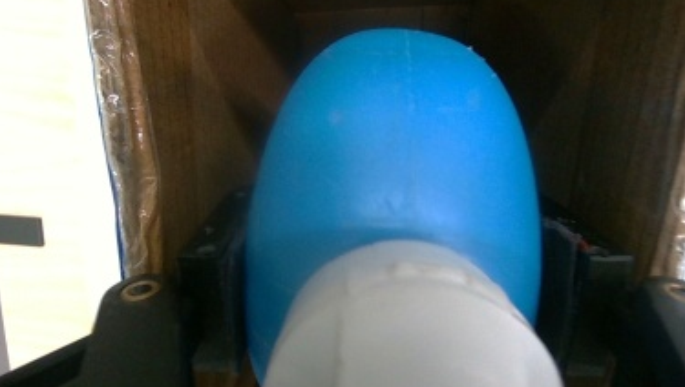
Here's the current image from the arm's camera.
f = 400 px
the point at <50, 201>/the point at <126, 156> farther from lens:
the point at <50, 201>
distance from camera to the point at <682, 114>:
0.067 m
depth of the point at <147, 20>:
0.072 m
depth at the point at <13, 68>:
0.249 m
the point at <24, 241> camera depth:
0.278 m
